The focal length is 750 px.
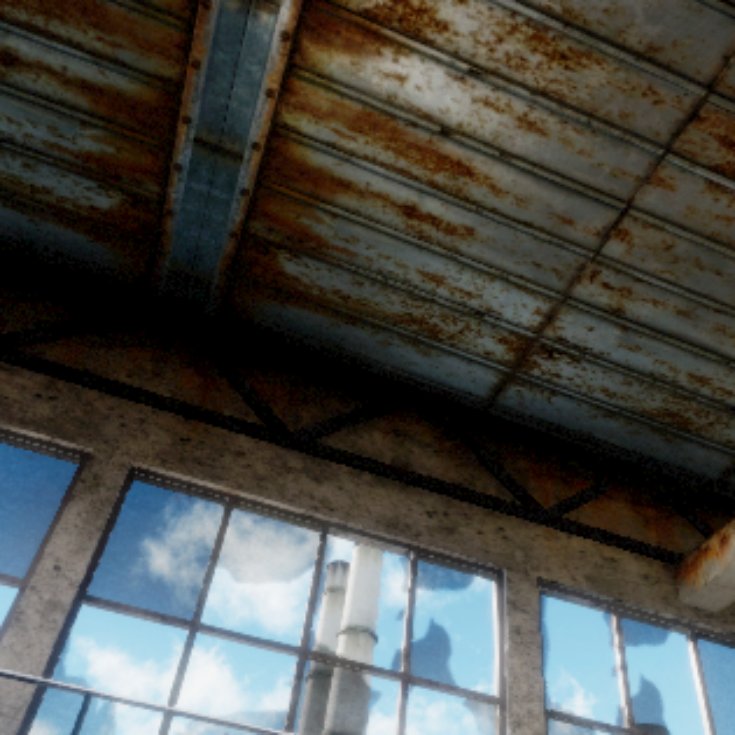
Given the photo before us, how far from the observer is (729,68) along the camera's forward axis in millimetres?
5817

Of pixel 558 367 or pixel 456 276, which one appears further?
pixel 558 367

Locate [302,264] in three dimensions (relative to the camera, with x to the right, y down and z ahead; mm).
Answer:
(-649, -1030, 7668)

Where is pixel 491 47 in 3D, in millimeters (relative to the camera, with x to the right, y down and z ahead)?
(988, -2513, 5977)

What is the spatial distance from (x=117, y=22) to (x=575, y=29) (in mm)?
3634

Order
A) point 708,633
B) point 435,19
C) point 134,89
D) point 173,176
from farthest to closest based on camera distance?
1. point 708,633
2. point 173,176
3. point 134,89
4. point 435,19

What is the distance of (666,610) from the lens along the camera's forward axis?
7.68 meters

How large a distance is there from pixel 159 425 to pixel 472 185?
145 inches

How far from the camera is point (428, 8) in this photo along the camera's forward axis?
5.85 m

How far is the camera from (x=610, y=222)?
270 inches

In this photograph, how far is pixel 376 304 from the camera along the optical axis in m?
7.88

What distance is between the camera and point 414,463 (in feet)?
25.9

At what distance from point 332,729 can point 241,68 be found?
3960 centimetres

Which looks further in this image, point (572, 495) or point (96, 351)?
point (572, 495)

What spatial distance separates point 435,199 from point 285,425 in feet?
8.75

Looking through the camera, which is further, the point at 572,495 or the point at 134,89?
the point at 572,495

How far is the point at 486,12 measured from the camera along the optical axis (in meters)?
5.81

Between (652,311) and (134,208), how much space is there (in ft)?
17.2

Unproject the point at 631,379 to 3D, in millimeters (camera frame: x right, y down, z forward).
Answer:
(2909, 138, 8101)

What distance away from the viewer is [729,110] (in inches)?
238

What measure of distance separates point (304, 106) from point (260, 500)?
140 inches

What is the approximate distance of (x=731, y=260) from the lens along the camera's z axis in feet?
22.8

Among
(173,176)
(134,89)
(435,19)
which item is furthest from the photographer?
(173,176)
